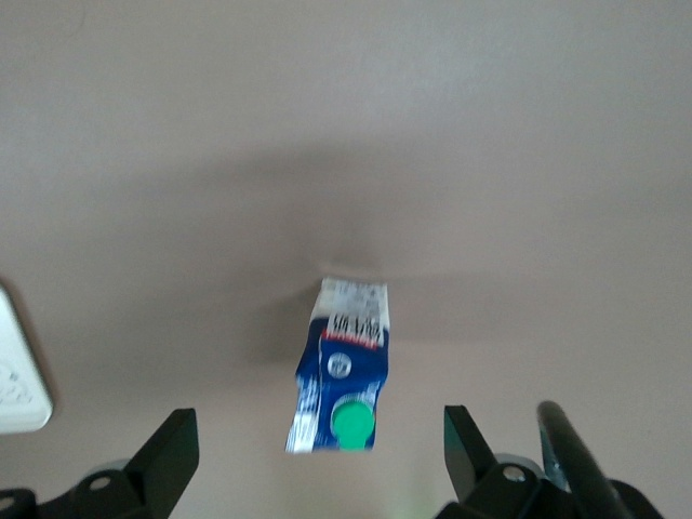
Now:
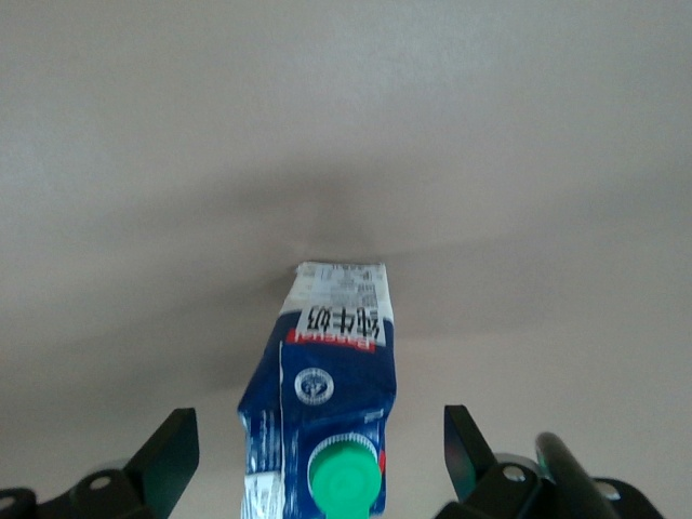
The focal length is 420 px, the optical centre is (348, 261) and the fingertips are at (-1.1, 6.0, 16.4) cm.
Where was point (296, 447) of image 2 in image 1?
[326, 401]
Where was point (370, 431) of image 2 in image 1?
[370, 396]
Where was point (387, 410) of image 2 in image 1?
[382, 382]
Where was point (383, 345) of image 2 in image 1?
[381, 346]
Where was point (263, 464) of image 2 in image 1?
[306, 409]
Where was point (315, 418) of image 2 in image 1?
[338, 385]
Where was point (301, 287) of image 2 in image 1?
[325, 298]
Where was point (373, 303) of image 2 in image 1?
[376, 315]
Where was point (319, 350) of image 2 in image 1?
[342, 345]
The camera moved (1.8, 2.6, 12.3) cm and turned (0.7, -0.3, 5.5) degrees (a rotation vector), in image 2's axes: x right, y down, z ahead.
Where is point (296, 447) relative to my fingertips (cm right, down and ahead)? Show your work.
In image 1: (326, 401)
Lens distortion: small
With the camera's turn undone = (326, 401) rotated by (-0.7, 0.3, -5.5) degrees = (342, 408)
Shift in x = 342 - 296 = 46 px
Pixels from centre = 342 - 348 = -6 px
Depth = (focal length * move right - pixels from centre * move ahead) / shift = (420 * 1.8 - (-6) * 12.3) / 46 = (756 - (-73.8)) / 46 = 829.8 / 46 = 18.0 cm
Right of the camera = (x - centre x) * depth / focal length = (296 - 348) * 18.0 / 420 = -2.2 cm
Down from the camera = (y - centre y) * depth / focal length = (447 - 261) * 18.0 / 420 = 8.0 cm
From the fingertips = (right, down, depth) - fingertips = (-2.2, 8.0, 18.0) - (-1.1, 6.0, 16.4) = (-1.1, 2.0, 1.6) cm
Between the fingers? no
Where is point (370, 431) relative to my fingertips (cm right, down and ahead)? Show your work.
In image 1: (370, 396)
Lens distortion: small
With the camera's turn undone = (370, 396) rotated by (-0.7, 0.3, -5.5) degrees = (385, 399)
Shift in y = 399 - 431 = -32 px
Pixels from centre = 399 - 261 = 138 px
Depth = (focal length * move down - pixels from centre * move ahead) / shift = (420 * 2.6 - 138 * 12.3) / (-32) = (1092 - 1697.4) / (-32) = -605.4 / (-32) = 18.9 cm
Right of the camera = (x - centre x) * depth / focal length = (370 - 348) * 18.9 / 420 = 1.0 cm
Down from the camera = (y - centre y) * depth / focal length = (431 - 261) * 18.9 / 420 = 7.6 cm
From the fingertips = (right, down, depth) - fingertips = (1.0, 7.6, 18.9) - (-1.1, 6.0, 16.4) = (2.1, 1.6, 2.5) cm
Between the fingers? no
